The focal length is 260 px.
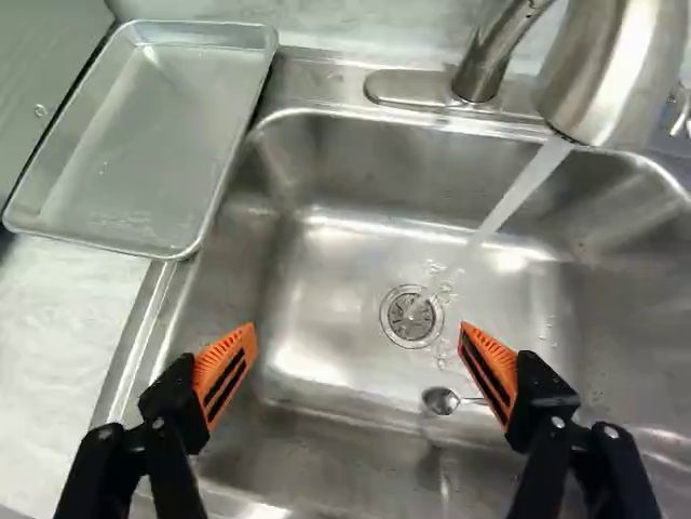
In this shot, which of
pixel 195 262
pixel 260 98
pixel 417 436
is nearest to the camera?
pixel 195 262

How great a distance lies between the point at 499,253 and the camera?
0.430 metres

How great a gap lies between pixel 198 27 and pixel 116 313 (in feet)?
1.168

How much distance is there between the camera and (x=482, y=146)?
11.78 inches

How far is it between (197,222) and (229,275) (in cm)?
7.1

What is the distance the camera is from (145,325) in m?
0.239

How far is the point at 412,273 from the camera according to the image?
0.439 m

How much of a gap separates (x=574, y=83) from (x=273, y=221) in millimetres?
352

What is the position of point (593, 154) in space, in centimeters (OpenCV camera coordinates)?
(26.9, -13.0, 27.8)

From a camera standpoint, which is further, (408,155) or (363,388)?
(363,388)

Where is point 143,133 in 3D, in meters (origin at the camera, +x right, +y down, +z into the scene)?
(-0.244, -0.158, 0.290)

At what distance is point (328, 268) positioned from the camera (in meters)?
0.445

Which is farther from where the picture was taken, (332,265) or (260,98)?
(332,265)

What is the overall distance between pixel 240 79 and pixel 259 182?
123 mm

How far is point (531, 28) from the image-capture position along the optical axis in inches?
10.87

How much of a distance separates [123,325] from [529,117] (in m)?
0.477

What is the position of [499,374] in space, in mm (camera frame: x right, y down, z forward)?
(73, 53, 127)

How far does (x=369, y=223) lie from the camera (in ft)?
1.450

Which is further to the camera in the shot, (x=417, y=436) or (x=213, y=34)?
(x=417, y=436)

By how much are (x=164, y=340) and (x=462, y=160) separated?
0.384 m

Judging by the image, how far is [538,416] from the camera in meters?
0.106

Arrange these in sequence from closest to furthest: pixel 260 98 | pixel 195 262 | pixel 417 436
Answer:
pixel 195 262 < pixel 260 98 < pixel 417 436

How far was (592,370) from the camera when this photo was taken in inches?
13.41
